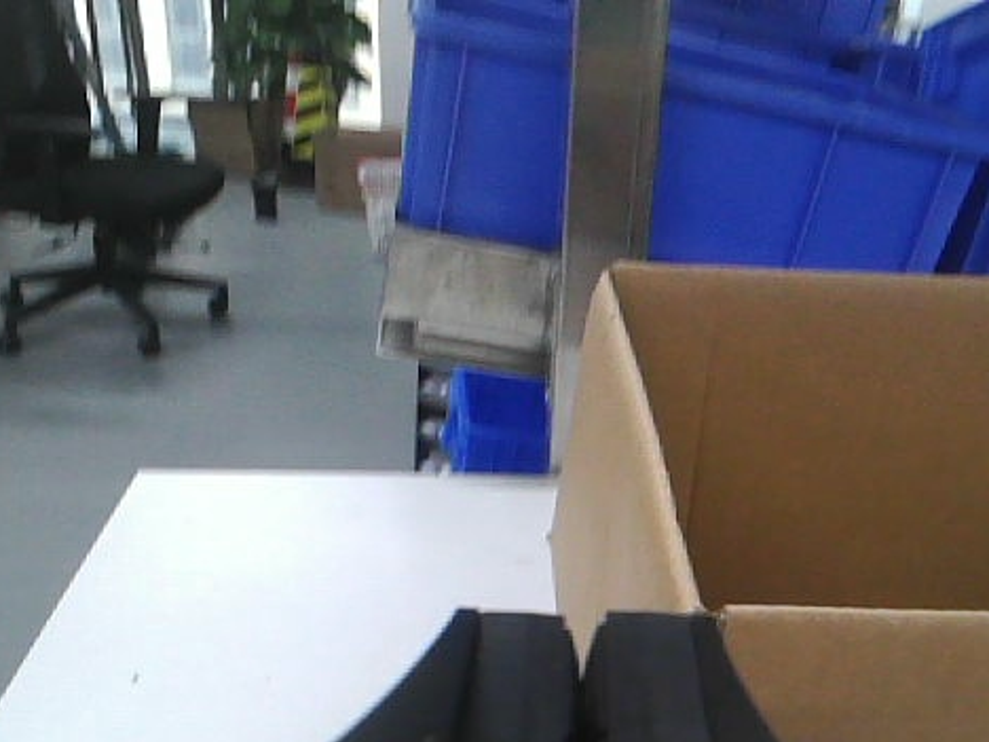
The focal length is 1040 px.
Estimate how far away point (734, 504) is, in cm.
52.0
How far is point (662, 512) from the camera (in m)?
0.284
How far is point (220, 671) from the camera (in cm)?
62.1
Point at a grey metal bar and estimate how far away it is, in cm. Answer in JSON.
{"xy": [611, 237], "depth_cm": 78.3}
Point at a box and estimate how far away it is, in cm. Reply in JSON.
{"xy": [958, 506], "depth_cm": 52.7}
